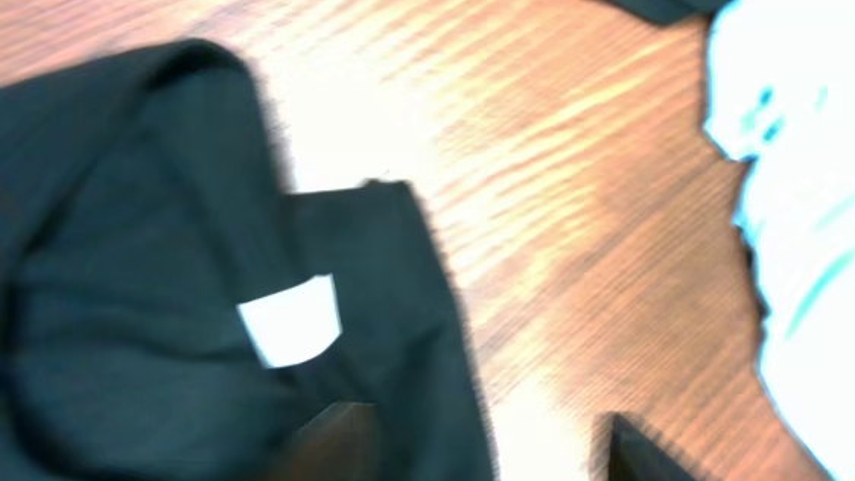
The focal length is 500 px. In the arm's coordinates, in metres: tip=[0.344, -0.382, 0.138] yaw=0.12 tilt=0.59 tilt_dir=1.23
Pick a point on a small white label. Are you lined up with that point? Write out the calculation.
Small white label: pixel (292, 321)
Where the gripper would land: (404, 353)
Gap right in the image ≈ -0.044 m
Gap up in the image ≈ 0.015 m
Image right, in the arm's axes = (cos(yaw), sin(yaw)) = (cos(0.12), sin(0.12)) = (0.993, 0.120)
Image up, in the arm's axes = (-sin(yaw), cos(yaw)) = (-0.120, 0.993)
Move = gap right · image right + gap up · image up = -0.044 · (0.993, 0.120) + 0.015 · (-0.120, 0.993) = (-0.045, 0.010) m
New position = tip + move = (0.344, -0.382) + (-0.045, 0.010) = (0.299, -0.372) m
Length of the move = √((-0.045)² + 0.010²) = 0.046 m
Lined up (within 0.02 m)? 0.046 ≥ 0.02, so no
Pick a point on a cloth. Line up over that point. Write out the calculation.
Cloth: pixel (157, 233)
Where the gripper would land: (404, 353)
Gap right in the image ≈ -0.083 m
Gap up in the image ≈ 0.044 m
Image right, in the arm's axes = (cos(yaw), sin(yaw)) = (cos(0.12), sin(0.12)) = (0.993, 0.120)
Image up, in the arm's axes = (-sin(yaw), cos(yaw)) = (-0.120, 0.993)
Move = gap right · image right + gap up · image up = -0.083 · (0.993, 0.120) + 0.044 · (-0.120, 0.993) = (-0.088, 0.034) m
New position = tip + move = (0.344, -0.382) + (-0.088, 0.034) = (0.256, -0.348) m
Length of the move = √((-0.088)² + 0.034²) = 0.094 m
Lined up already (within 0.02 m)? 0.094 ≥ 0.02, so no
